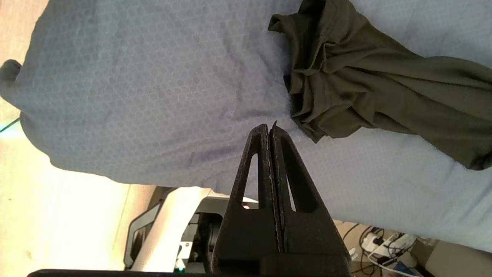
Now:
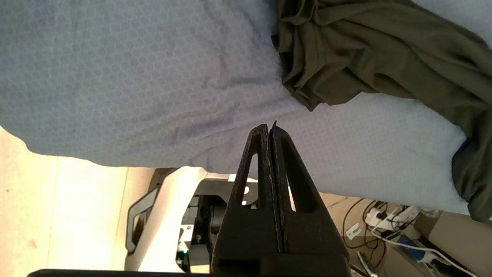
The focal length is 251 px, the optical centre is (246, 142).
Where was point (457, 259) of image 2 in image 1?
out of view
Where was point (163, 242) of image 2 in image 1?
[161, 257]
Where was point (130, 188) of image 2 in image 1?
[131, 202]
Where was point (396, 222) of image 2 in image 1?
[393, 248]
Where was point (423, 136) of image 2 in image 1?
[418, 168]
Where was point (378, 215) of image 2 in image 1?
[375, 240]
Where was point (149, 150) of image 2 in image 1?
[165, 171]
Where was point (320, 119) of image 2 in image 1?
[323, 149]
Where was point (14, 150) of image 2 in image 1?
[23, 159]
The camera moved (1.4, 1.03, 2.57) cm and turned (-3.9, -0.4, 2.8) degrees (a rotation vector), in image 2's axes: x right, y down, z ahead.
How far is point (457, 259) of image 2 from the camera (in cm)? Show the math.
Match in image 1: out of view, so can't triangulate
Depth ~ 120.0 cm
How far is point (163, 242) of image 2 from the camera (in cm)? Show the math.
Match in image 1: (161, 257)
Lens distortion: small
Without the rotation = (161, 257) rotated by (3.9, 0.4, -2.8) degrees = (170, 240)
Disparity in x = 170 - 163 = 7 px, too small to triangulate
Depth ~ 69.7 cm
